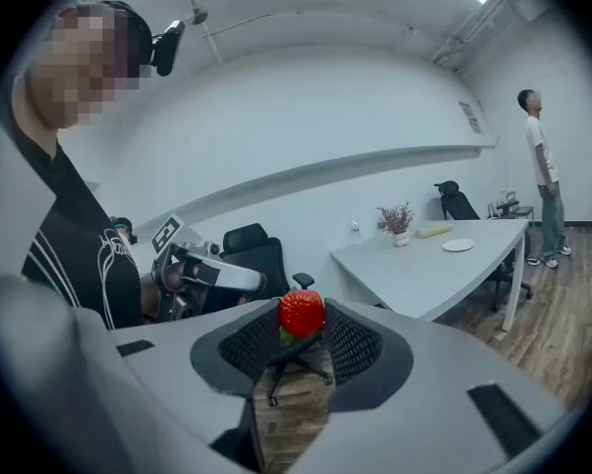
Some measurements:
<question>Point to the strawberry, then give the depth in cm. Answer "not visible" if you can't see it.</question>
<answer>(301, 312), 10.0 cm</answer>
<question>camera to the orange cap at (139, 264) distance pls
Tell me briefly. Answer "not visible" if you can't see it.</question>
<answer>not visible</answer>
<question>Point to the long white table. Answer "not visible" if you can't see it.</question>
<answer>(423, 271)</answer>
